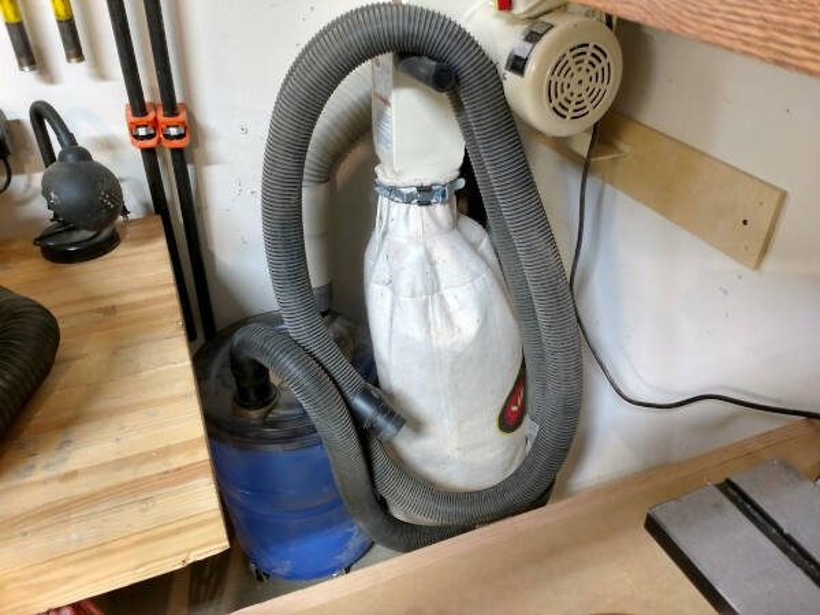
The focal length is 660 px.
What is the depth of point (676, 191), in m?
0.855
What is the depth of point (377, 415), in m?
1.013
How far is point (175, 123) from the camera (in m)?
1.079
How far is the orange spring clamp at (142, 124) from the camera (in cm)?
106.2
